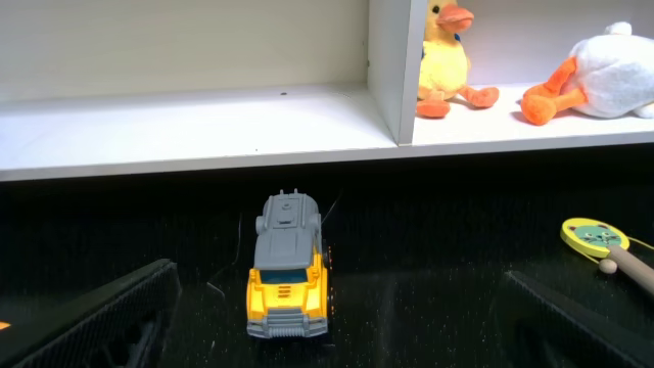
Of pixel 518,40 and pixel 635,240, the one farther from the camera is pixel 518,40.
When pixel 649,226 and pixel 536,25 are compared by camera distance, the farther is pixel 536,25.
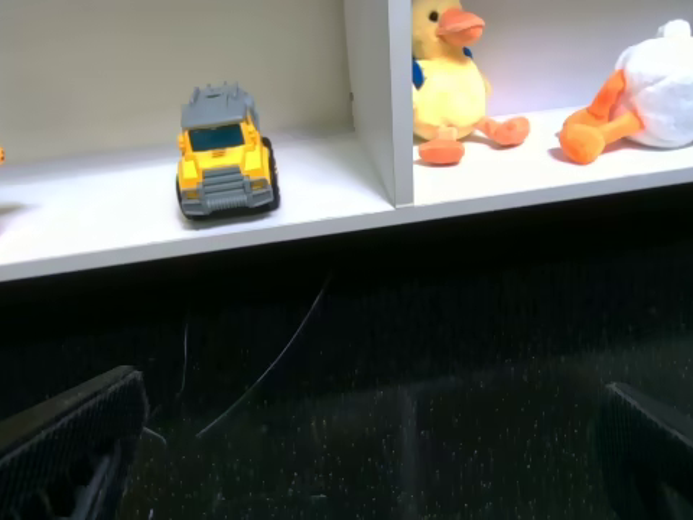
Of pixel 389,55 and pixel 293,41, the one farther from the camera is pixel 293,41.
When pixel 165,52 and pixel 23,473 are compared by camera distance, the farther is pixel 165,52.
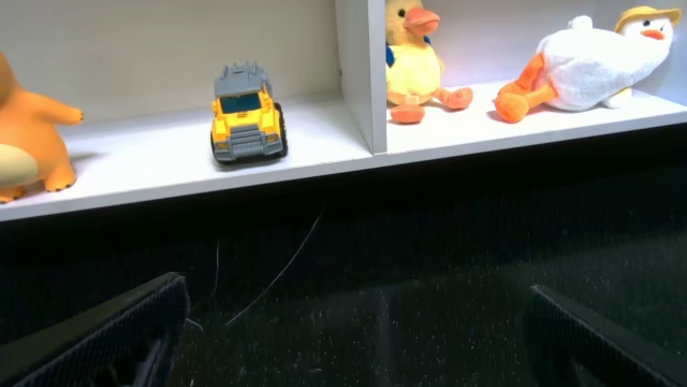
Of pixel 661,340 and pixel 430,119, the one farther from the camera is pixel 430,119.
When pixel 287,172 and pixel 319,65 are compared by camera distance, the farther is pixel 319,65.
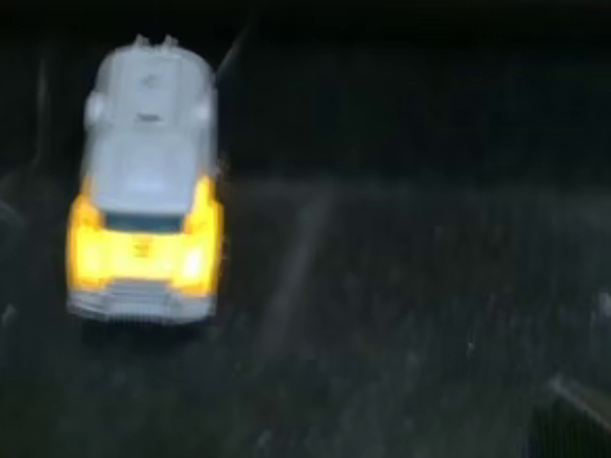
Of pixel 296,375 and pixel 511,231, the one farther from the camera is pixel 511,231.
When pixel 402,362 and pixel 254,90 are compared by camera distance, the farther is pixel 254,90.
